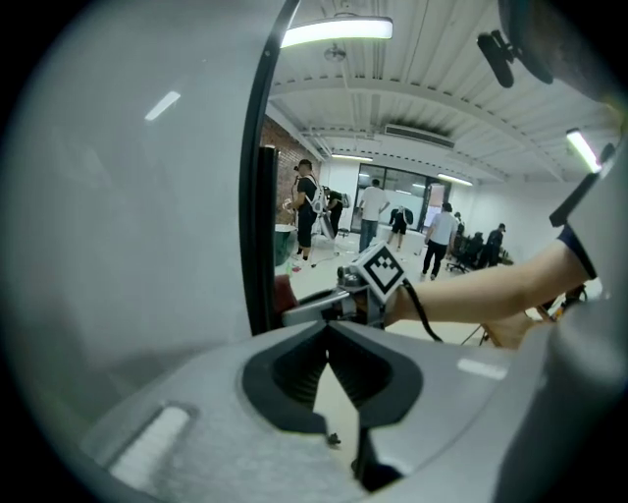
Query: What's the distance from my viewpoint to the point at 363,130, in centimetres? Format: JSON
Result: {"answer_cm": 255}
Query: How far does the point at 313,139 lie from the point of view of this shot, in centimetres? Format: JSON
Result: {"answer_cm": 327}
Query: I want the one farther from the camera, the point at 424,274 or the point at 388,189. Format: JSON
Result: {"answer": "point at 388,189"}
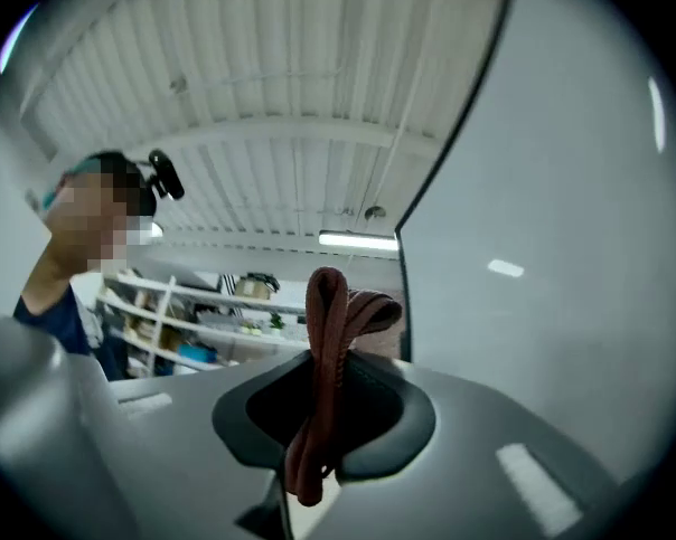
Query: What's the distance from my viewpoint to the folded cloth at 325,357, in centimetres? Format: JSON
Result: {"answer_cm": 9}
Query: How far does the point at 320,408 lie from the point of view of this shot, in centimetres? Format: JSON
Result: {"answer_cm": 9}
Query: I want the one farther from the camera, the point at 444,316 or the point at 402,186. Format: JSON
Result: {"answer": "point at 402,186"}
